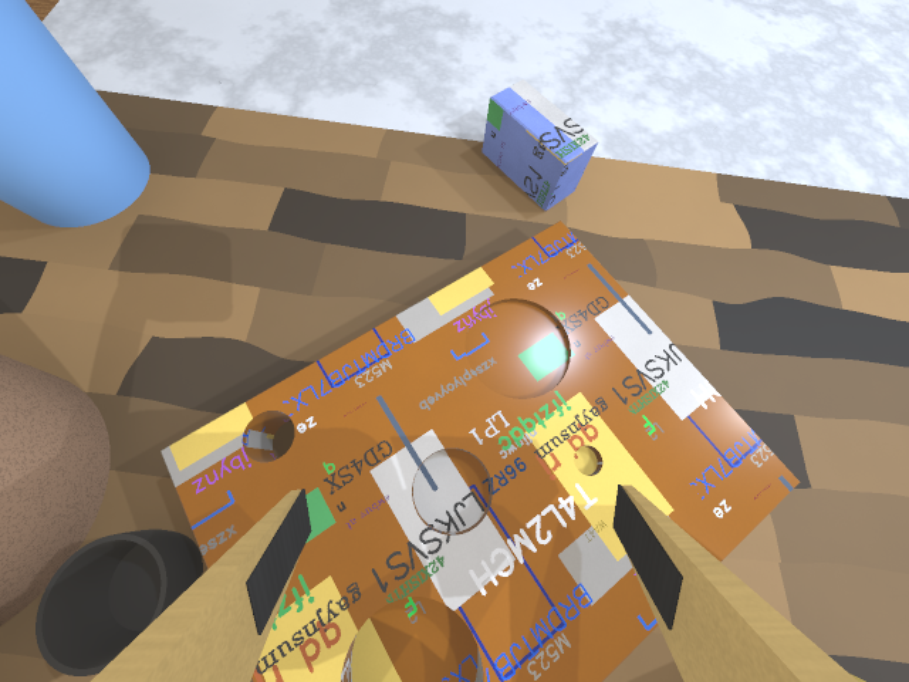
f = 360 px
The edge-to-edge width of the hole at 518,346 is 4.7 cm.
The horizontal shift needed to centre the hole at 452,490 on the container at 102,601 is 12.2 cm.
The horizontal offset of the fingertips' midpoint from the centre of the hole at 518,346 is 6.8 cm.
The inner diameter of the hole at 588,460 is 1.2 cm.
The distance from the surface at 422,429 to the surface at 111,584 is 13.5 cm.
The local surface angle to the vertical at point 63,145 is 5°.
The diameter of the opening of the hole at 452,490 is 3.0 cm.
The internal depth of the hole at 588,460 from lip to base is 0.5 cm.
